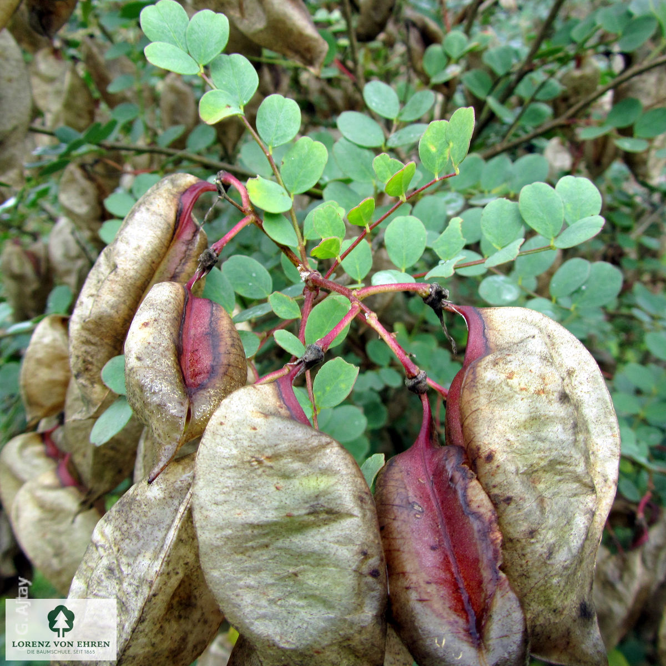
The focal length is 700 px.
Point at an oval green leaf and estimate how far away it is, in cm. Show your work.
Location: (541, 209)
Opposite edges: (529, 184), (555, 235)
Span in the image = √((555 − 529)² + (235 − 184)²) = 57 px
True span ≈ 1.4 cm
Distance from the camera = focal length × true span / span in the image = 700 × 1.4 / 57 = 17.2 cm
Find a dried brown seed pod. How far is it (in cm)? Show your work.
Location: (180, 365)
Opposite edges: (154, 478), (187, 289)
Span in the image = √((187 − 154)² + (478 − 289)²) = 192 px
True span ≈ 3.9 cm
Distance from the camera = focal length × true span / span in the image = 700 × 3.9 / 192 = 14.2 cm
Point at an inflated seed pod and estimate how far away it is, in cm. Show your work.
Location: (133, 275)
Opposite edges: (81, 415), (191, 177)
Span in the image = √((191 − 81)² + (415 − 177)²) = 262 px
True span ≈ 6.2 cm
Distance from the camera = focal length × true span / span in the image = 700 × 6.2 / 262 = 16.6 cm
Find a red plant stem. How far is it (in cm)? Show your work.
Location: (393, 287)
Opposite edges: (353, 292), (429, 287)
Span in the image = √((429 − 353)² + (292 − 287)²) = 76 px
True span ≈ 1.6 cm
Distance from the camera = focal length × true span / span in the image = 700 × 1.6 / 76 = 14.7 cm
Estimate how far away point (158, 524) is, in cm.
14.4
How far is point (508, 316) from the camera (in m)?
0.149
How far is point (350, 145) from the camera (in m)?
0.202
